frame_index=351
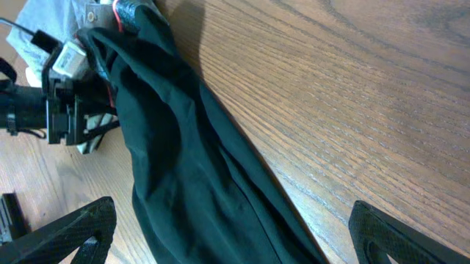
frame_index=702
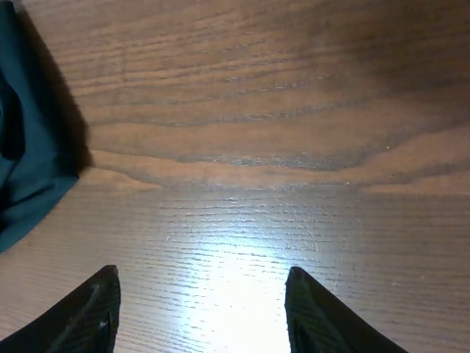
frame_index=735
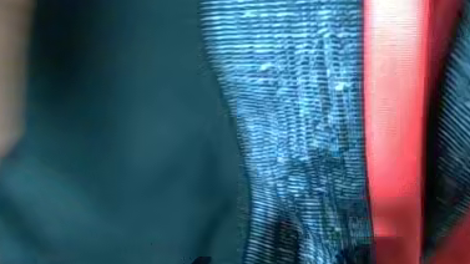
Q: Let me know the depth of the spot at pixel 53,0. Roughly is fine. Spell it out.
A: Twenty-three centimetres
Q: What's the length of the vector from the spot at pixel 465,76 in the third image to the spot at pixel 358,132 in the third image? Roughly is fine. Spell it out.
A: Four centimetres
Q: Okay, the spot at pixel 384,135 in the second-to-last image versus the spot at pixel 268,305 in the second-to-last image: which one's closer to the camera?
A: The spot at pixel 384,135 in the second-to-last image
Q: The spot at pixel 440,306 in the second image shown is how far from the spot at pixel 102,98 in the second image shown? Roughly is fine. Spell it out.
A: Twenty-seven centimetres
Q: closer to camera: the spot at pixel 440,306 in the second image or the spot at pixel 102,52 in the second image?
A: The spot at pixel 440,306 in the second image
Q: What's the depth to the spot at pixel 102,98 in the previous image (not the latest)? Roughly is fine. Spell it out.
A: Twenty-five centimetres
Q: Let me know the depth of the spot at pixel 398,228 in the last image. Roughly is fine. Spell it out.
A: Nine centimetres
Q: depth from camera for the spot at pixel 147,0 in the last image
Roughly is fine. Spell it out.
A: Nineteen centimetres
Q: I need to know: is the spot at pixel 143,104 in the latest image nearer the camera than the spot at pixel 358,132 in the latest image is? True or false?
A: False
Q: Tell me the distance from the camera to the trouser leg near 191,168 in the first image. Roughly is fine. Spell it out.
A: Thirty-one centimetres
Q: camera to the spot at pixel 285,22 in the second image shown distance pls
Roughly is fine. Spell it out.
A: Twenty centimetres
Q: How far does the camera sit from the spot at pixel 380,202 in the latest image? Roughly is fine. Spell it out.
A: Nine centimetres
